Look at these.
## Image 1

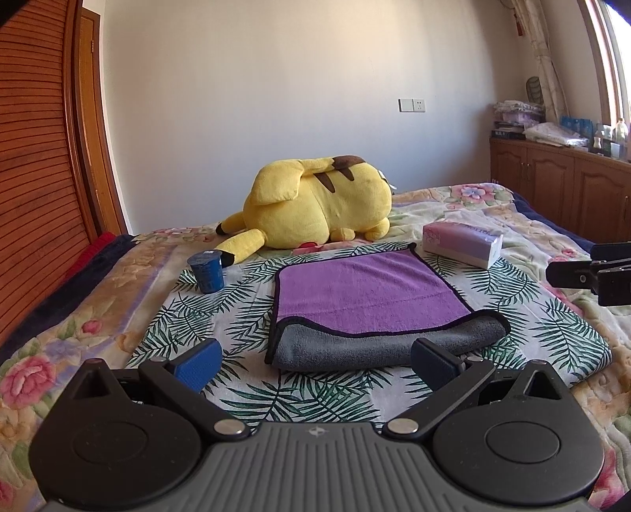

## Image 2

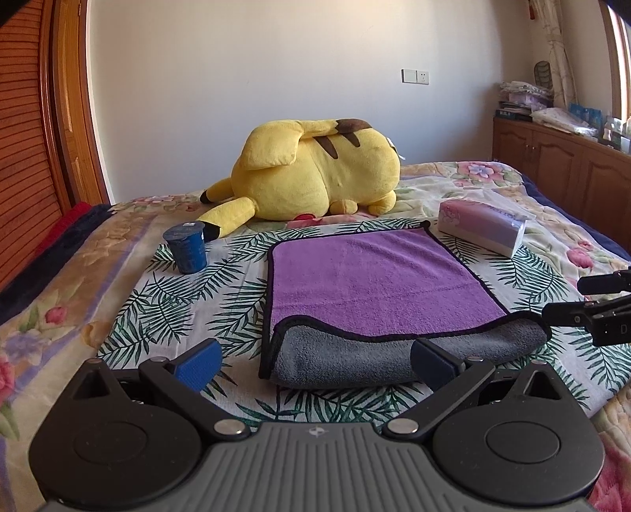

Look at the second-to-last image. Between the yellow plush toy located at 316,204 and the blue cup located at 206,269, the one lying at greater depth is the yellow plush toy.
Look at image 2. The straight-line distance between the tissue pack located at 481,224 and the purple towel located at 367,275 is 23.1 centimetres.
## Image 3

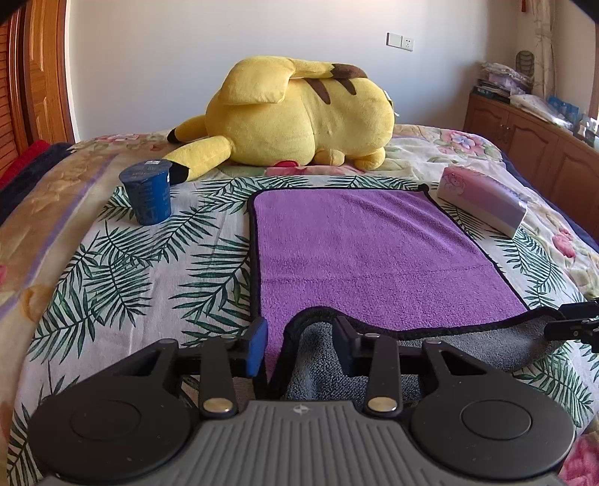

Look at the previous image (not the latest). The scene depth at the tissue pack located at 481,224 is 43.7 centimetres.
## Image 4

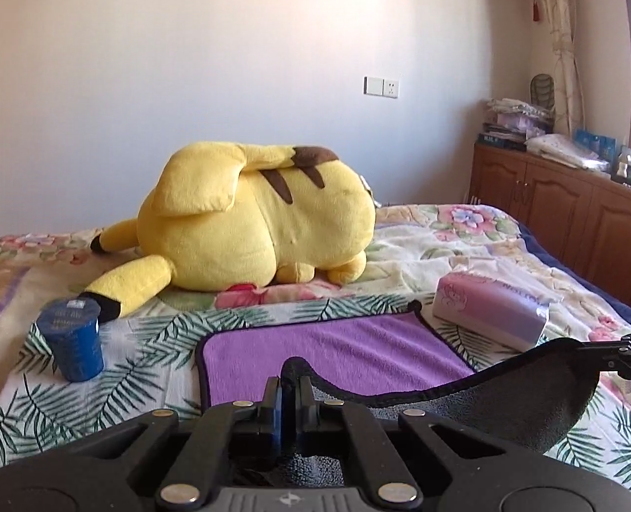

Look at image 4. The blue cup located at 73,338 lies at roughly 27.6 centimetres from the camera.
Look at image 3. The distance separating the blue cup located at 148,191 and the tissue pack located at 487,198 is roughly 47.0 centimetres.
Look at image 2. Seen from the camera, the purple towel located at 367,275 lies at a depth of 38.8 centimetres.
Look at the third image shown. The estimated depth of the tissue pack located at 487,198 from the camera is 35.8 centimetres.
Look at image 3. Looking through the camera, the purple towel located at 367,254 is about 28.0 centimetres away.
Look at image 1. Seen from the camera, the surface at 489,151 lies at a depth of 163.4 centimetres.
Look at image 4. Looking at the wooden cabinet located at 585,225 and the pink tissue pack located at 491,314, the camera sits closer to the pink tissue pack.
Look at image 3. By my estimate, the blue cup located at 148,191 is 27.7 centimetres from the camera.
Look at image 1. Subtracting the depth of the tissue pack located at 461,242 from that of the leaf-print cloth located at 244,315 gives -6.7 centimetres.
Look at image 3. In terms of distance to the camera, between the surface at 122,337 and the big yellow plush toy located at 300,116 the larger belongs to the big yellow plush toy located at 300,116.
